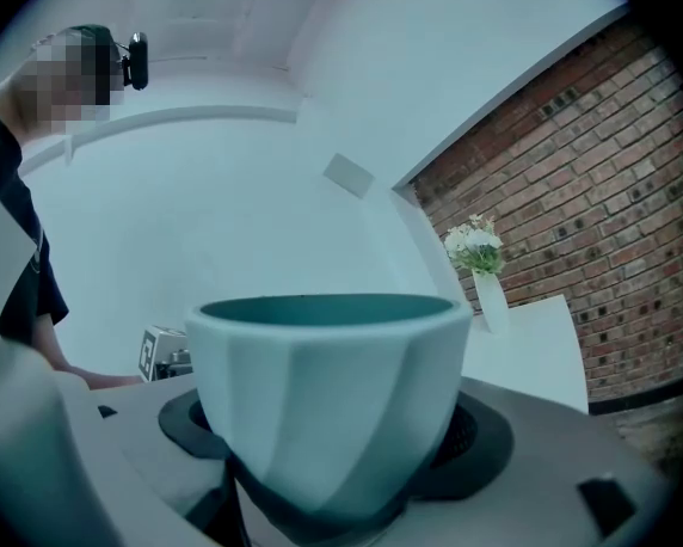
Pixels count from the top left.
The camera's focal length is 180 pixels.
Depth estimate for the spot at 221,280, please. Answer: Roughly 46.7 cm
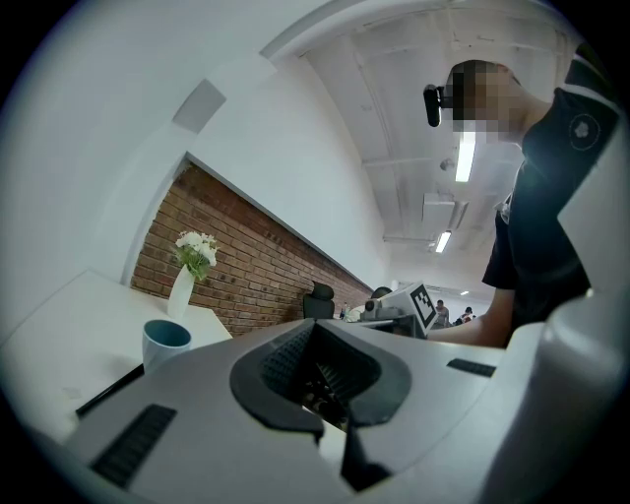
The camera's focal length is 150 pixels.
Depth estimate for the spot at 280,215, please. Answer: Roughly 99.2 cm
